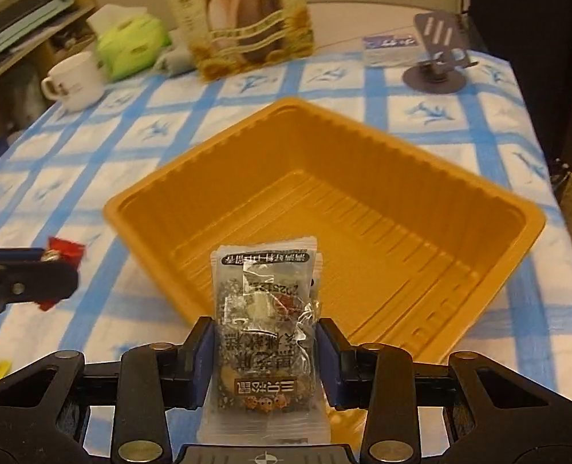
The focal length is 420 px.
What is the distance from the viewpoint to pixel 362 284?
0.319 metres

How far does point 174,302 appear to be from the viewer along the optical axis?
25.4 centimetres

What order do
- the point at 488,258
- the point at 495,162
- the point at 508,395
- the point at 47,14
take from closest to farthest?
1. the point at 508,395
2. the point at 488,258
3. the point at 495,162
4. the point at 47,14

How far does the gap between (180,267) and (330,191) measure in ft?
0.499

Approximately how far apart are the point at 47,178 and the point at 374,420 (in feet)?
1.898

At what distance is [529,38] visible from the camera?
787 millimetres

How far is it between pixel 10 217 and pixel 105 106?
0.266 meters

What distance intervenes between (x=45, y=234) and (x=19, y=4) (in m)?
1.137

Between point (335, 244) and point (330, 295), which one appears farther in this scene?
point (335, 244)

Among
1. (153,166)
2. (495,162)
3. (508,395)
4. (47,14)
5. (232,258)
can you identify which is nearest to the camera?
(508,395)

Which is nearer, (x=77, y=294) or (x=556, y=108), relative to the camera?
(x=77, y=294)

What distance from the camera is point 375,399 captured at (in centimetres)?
7.4

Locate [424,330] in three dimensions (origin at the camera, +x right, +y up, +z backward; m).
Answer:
(0.096, -0.068, -0.281)

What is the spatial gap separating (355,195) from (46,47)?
1.214 metres

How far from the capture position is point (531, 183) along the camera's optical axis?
1.176 feet

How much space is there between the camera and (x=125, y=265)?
0.376 metres

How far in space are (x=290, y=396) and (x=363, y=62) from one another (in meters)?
0.545

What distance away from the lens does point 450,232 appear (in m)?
0.313

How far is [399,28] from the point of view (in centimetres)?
66.3

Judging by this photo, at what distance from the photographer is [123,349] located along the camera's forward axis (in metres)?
0.311

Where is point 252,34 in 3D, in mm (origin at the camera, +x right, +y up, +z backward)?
(-47, 290, -583)

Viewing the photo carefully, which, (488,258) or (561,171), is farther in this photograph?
(561,171)

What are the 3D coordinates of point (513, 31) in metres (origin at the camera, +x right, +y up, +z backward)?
(0.517, 0.445, -0.792)
